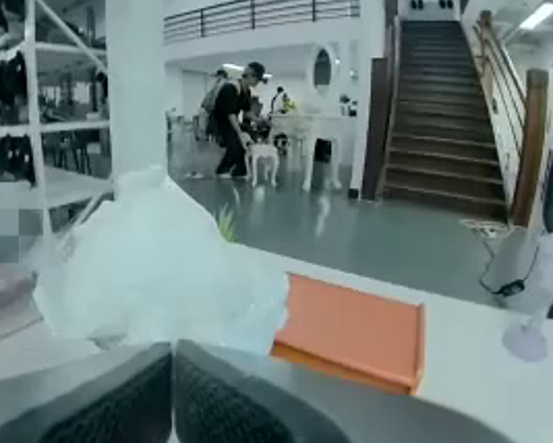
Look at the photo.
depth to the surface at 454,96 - 3.63 meters
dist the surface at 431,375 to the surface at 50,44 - 1.76 meters
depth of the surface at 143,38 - 1.36 meters
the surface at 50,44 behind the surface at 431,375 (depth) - 0.67 meters
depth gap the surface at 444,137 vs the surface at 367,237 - 0.98 meters
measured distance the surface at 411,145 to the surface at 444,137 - 0.39 meters
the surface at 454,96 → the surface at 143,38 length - 3.69 meters
